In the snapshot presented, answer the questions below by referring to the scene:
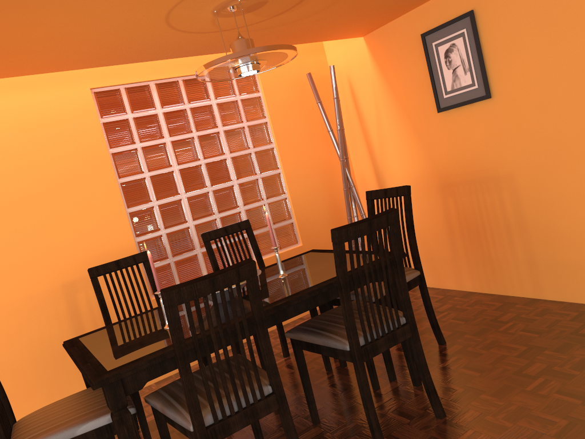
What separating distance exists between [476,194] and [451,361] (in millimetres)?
1051

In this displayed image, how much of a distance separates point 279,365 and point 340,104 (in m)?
1.92

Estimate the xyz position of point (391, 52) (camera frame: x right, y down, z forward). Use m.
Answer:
(0.61, -1.04, 3.14)

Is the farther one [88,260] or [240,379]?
[88,260]

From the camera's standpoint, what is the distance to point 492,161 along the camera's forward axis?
108 inches

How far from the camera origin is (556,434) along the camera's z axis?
161cm

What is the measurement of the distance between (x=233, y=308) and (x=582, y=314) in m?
1.83

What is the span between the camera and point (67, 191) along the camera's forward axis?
9.02 feet

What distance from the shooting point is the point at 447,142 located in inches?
117

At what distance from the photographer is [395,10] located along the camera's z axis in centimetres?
282

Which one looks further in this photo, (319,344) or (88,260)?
(88,260)

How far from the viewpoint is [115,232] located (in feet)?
9.42

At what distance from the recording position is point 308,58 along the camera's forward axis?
3.59m

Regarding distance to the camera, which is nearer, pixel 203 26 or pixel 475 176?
pixel 203 26

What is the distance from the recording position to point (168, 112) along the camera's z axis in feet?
10.1

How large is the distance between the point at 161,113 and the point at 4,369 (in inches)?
64.0

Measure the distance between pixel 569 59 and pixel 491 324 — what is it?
4.29ft

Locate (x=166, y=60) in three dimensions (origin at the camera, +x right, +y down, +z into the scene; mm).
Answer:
(-761, -961, 3059)

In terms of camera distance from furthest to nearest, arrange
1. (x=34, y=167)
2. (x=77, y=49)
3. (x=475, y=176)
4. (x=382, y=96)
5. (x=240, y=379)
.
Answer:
(x=382, y=96)
(x=475, y=176)
(x=34, y=167)
(x=77, y=49)
(x=240, y=379)

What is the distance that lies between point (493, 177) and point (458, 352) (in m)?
1.00

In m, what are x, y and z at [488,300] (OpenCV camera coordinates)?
(1.12, 0.47, 2.90)

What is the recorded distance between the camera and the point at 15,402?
259cm

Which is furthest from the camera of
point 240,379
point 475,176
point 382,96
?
point 382,96
